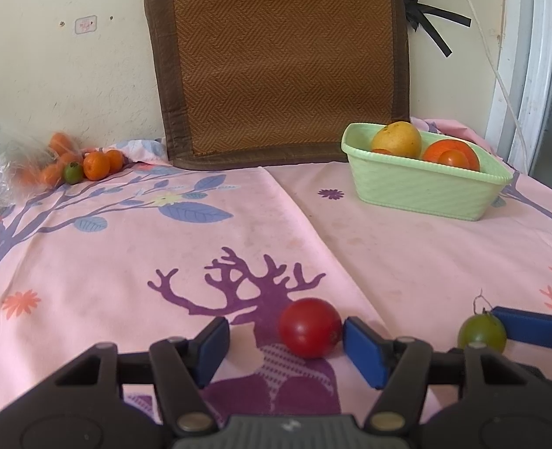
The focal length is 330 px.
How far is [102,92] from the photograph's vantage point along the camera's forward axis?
0.399 m

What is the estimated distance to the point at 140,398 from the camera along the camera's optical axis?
123 millimetres

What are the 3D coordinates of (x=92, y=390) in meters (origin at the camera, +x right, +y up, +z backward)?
(-0.045, -0.039, -0.062)

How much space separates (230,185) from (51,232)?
188mm

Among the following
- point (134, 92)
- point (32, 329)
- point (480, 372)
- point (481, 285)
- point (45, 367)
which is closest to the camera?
point (480, 372)

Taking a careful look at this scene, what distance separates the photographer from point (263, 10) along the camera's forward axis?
387 millimetres

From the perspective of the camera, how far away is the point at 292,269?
21.2 centimetres

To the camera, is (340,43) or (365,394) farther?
(340,43)

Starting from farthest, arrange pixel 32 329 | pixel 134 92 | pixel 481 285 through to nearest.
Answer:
pixel 134 92, pixel 481 285, pixel 32 329

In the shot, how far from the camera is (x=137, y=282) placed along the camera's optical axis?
196 mm

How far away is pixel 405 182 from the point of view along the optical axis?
0.896ft

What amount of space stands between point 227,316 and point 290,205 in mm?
131

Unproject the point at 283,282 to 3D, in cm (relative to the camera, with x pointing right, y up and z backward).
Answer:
(0.5, -3.6, -20.1)

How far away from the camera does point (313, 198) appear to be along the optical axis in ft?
1.015

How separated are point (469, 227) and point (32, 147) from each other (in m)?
0.576

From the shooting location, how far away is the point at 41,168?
1.173 feet

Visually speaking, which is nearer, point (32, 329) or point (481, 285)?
point (32, 329)

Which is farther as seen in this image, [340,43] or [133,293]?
[340,43]

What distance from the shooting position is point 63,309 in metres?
0.169

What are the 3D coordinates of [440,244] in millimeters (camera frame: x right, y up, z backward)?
(133, -15, -240)

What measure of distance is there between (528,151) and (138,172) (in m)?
0.688

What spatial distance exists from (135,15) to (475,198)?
1.556ft

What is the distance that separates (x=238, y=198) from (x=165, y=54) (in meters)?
0.257
